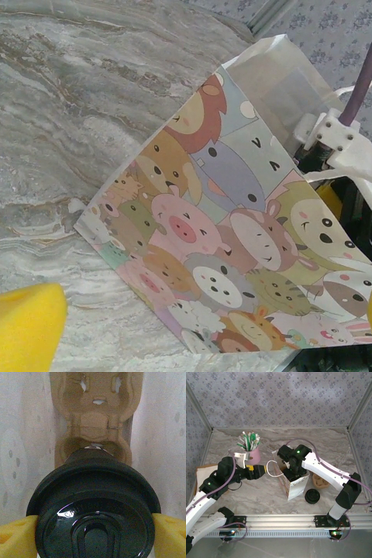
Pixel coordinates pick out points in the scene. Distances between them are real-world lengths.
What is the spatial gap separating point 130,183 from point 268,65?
0.14 meters

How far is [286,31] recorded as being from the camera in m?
0.81

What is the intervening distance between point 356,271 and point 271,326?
10.5cm

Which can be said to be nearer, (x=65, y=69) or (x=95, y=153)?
(x=95, y=153)

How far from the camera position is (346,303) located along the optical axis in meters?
0.18

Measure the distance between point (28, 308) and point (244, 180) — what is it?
5.04 inches

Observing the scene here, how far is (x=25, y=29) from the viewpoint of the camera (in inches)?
16.57

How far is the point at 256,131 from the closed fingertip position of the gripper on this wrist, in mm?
94

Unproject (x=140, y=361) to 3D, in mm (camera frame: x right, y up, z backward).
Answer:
(-49, -189, -331)

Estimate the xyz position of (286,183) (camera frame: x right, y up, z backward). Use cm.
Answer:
(5.5, 0.1, -16.2)

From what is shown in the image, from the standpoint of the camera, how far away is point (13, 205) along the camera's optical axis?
12.87 inches

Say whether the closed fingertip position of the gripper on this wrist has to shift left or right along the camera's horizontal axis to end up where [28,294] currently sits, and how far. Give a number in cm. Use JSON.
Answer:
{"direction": "left", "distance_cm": 5.1}

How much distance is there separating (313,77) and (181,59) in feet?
1.31

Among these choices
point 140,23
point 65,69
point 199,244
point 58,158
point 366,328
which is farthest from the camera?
point 140,23

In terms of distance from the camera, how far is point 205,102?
166 mm

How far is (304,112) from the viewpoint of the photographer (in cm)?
25.7

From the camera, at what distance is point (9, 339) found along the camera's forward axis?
0.07 m

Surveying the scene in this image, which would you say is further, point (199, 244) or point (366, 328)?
point (199, 244)

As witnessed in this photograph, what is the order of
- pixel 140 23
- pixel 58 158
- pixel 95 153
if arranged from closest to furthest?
1. pixel 58 158
2. pixel 95 153
3. pixel 140 23

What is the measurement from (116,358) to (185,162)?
9.44 inches

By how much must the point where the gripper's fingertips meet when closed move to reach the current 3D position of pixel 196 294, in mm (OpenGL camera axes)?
(1, -66, -190)

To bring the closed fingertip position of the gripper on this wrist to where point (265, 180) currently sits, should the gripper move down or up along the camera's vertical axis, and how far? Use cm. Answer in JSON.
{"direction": "up", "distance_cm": 3.8}

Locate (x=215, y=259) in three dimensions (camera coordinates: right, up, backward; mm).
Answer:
(23, -58, -237)

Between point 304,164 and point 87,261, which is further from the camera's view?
point 87,261

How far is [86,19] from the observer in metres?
0.49

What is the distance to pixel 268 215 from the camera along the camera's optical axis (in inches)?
7.17

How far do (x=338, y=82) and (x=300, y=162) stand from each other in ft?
2.19
